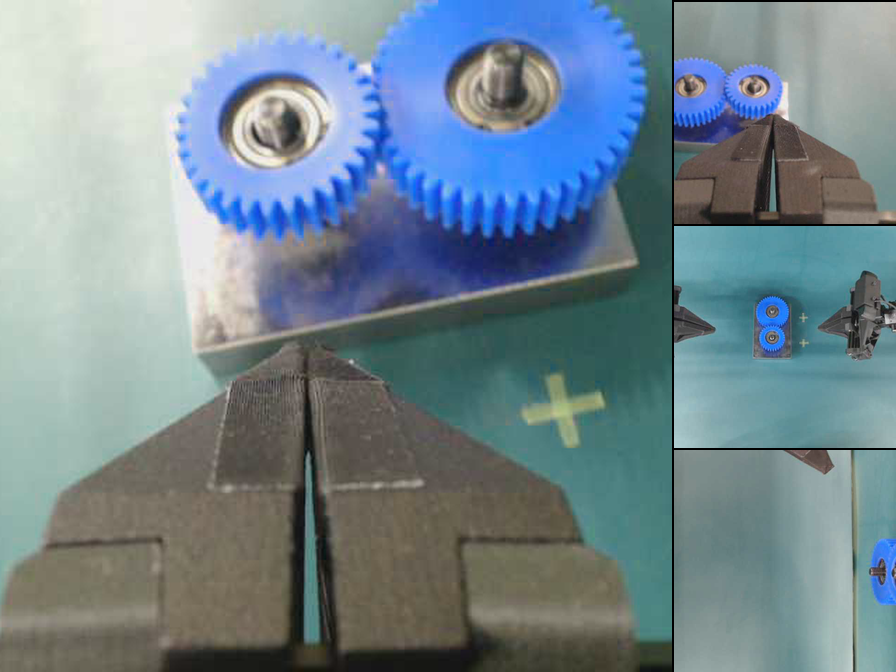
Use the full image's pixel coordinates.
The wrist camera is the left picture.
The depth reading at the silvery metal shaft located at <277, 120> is 26.5 centimeters.
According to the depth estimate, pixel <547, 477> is 29.6 centimeters from the camera.
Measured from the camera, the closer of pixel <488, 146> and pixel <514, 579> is pixel <514, 579>.
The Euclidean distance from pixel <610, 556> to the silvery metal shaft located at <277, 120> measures 16.7 centimeters.
